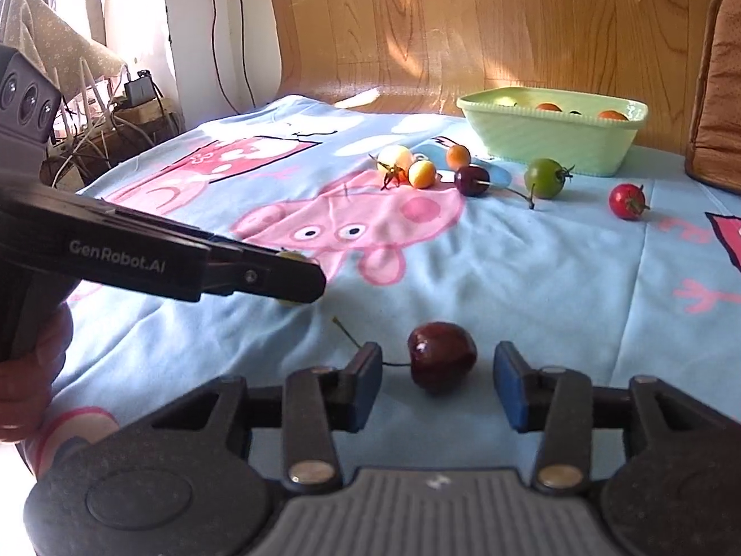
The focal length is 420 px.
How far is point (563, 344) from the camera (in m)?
0.172
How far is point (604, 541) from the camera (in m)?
0.040
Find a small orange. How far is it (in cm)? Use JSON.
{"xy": [421, 173], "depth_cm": 31.9}
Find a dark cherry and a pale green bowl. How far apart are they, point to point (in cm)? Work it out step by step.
Dark cherry: pixel (443, 349), depth ≈ 14.4 cm
Pale green bowl: pixel (506, 120), depth ≈ 34.8 cm
Gap in the image plane ≈ 15.9 cm
Depth gap = 34.8 - 14.4 = 20.4 cm
Distance = √(gap in the image plane² + depth gap²) = √(15.9² + 20.4²) = 25.9 cm
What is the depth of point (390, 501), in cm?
5.0
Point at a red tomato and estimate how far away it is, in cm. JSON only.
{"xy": [625, 199], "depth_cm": 25.8}
